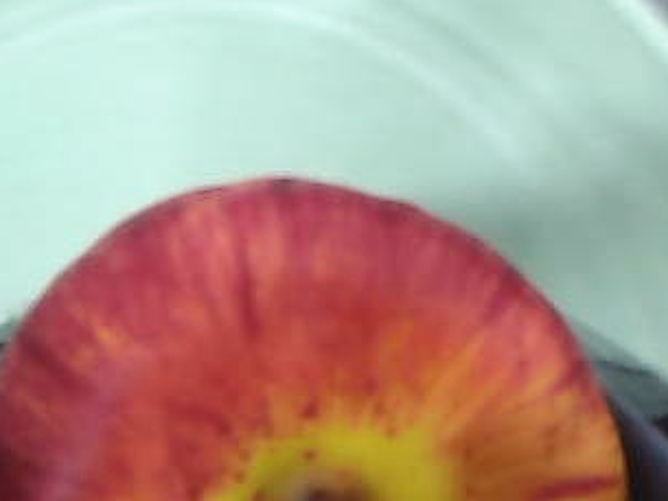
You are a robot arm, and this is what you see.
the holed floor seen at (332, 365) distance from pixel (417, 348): not in frame
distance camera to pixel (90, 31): 18.5 centimetres
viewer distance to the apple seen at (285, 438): 9.7 centimetres
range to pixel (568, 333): 10.8 centimetres
